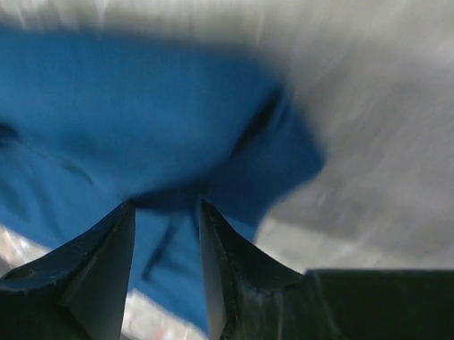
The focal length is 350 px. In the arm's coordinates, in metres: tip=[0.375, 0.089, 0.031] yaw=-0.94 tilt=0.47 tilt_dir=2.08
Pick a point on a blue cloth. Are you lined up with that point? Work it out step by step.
Blue cloth: pixel (42, 129)
Spot straight below the gripper: (172, 199)
Offset right in the picture ≈ -0.060 m
Offset up in the picture ≈ 0.021 m
Picture right, in the arm's axes = (cos(yaw), sin(yaw)) = (cos(-0.94), sin(-0.94)) = (0.590, -0.808)
Picture up, in the arm's axes = (-sin(yaw), cos(yaw)) = (0.808, 0.590)
Move = offset right * picture right + offset up * picture up = -0.060 * (0.590, -0.808) + 0.021 * (0.808, 0.590) = (-0.018, 0.061) m
Target = tip + move = (0.375, 0.089) + (-0.018, 0.061) = (0.357, 0.150) m
Length of the move = sqrt((-0.018)^2 + 0.061^2) = 0.064 m
Lined up (within 0.02 m)? 0.064 >= 0.02, so no
